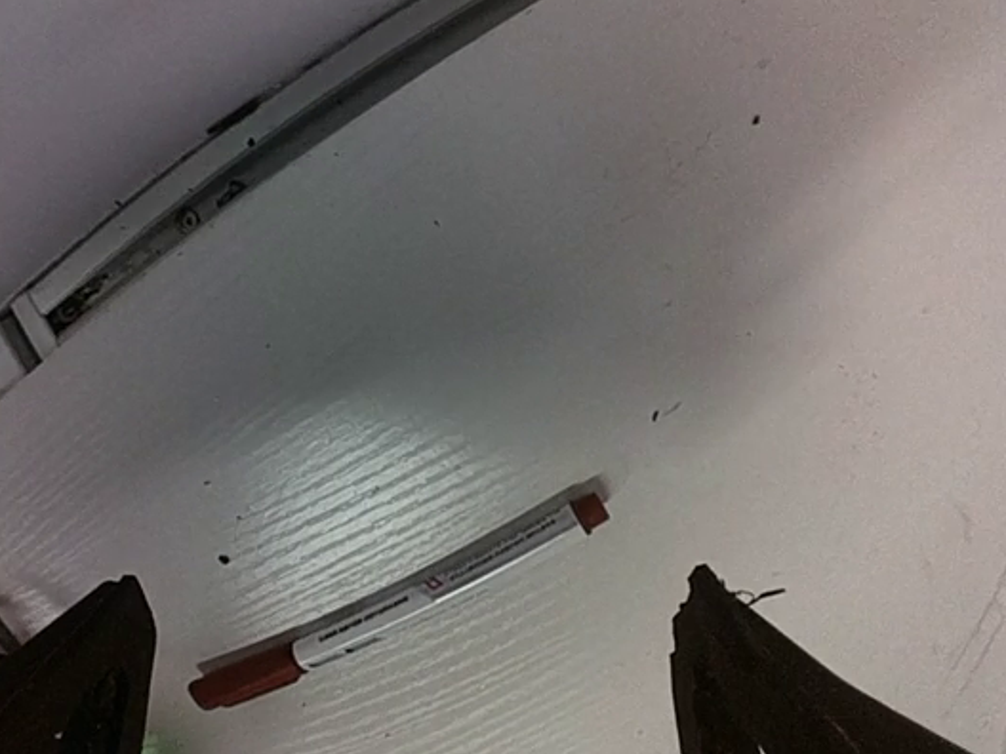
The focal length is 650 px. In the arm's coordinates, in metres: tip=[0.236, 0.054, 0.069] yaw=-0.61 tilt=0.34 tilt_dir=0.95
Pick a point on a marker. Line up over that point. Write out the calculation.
Marker: pixel (566, 518)
Where the gripper would land: (418, 450)
Offset right in the picture ~ 0.042 m
Offset up in the picture ~ -0.022 m
Picture right, in the arm's axes = (cos(yaw), sin(yaw)) = (cos(-0.61), sin(-0.61)) = (0.820, -0.573)
Picture up, in the arm's axes = (-sin(yaw), cos(yaw)) = (0.573, 0.820)
Move = offset right * picture right + offset up * picture up = 0.042 * (0.820, -0.573) + (-0.022) * (0.573, 0.820) = (0.022, -0.042) m
Target = tip + move = (0.236, 0.054) + (0.022, -0.042) = (0.258, 0.012) m
Length of the move = sqrt(0.022**2 + (-0.042)**2) = 0.047 m
Lined up before the move (within 0.02 m)? 0.047 >= 0.02, so no
